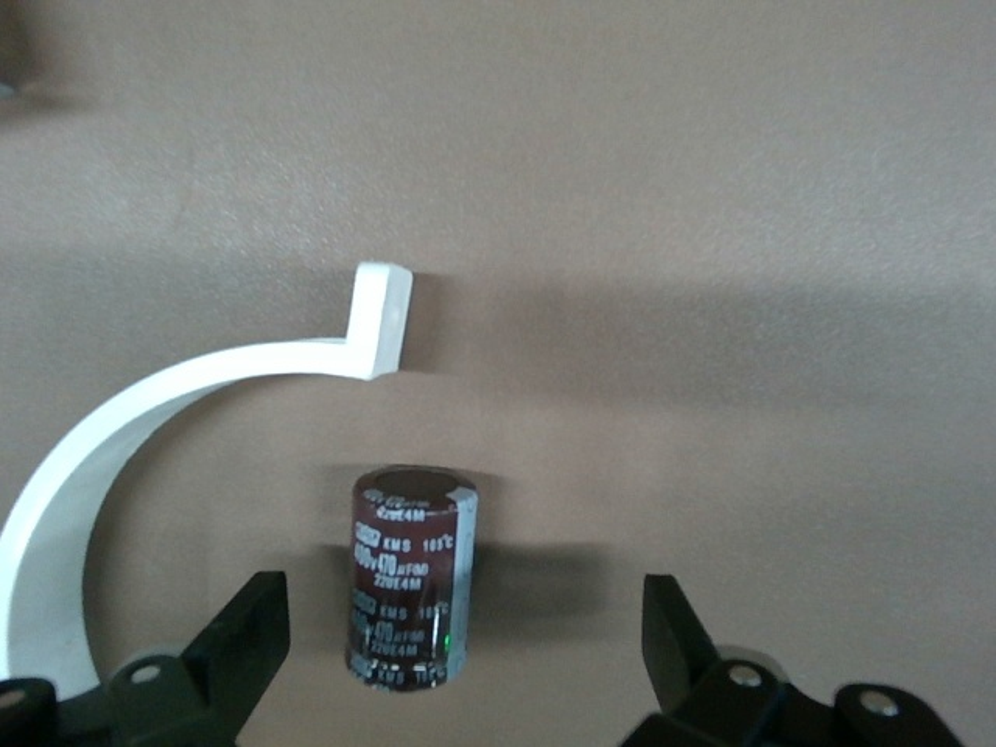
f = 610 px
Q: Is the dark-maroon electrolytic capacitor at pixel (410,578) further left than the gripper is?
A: Yes.
